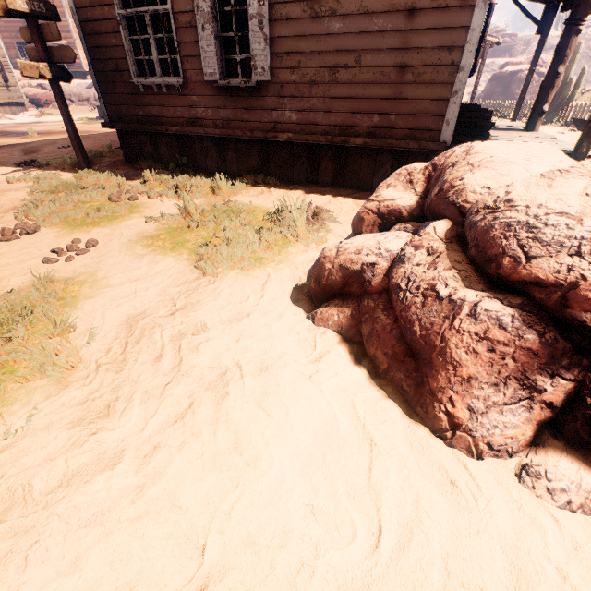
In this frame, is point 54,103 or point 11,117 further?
point 54,103

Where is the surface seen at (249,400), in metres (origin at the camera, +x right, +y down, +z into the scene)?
(-0.30, 0.69, 1.95)

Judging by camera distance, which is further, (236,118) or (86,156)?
(86,156)

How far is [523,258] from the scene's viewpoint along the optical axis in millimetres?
1532

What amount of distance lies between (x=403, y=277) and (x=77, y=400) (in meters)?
2.32

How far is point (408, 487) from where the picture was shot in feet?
5.02

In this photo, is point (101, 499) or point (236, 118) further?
point (236, 118)

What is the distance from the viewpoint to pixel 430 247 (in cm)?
202

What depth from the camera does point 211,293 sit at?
2.96m

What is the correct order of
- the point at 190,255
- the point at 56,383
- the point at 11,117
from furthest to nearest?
the point at 11,117 → the point at 190,255 → the point at 56,383

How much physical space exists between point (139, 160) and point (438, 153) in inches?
278

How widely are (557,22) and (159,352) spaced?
321 feet

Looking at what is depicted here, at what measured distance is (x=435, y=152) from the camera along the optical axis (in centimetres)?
509

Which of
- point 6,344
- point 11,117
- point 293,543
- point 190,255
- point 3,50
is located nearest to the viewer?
point 293,543

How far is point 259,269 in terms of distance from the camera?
132 inches

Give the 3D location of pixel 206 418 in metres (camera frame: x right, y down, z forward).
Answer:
(-0.56, 0.77, 1.84)

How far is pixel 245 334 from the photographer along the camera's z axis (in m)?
2.49

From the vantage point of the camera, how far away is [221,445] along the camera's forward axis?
1.71 metres

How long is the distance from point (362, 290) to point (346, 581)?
5.66 feet

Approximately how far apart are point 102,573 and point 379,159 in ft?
20.4

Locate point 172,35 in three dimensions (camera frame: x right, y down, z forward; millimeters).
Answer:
(-2444, -5154, 5859)

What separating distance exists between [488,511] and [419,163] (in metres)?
2.77

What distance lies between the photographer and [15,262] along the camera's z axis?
3477 millimetres
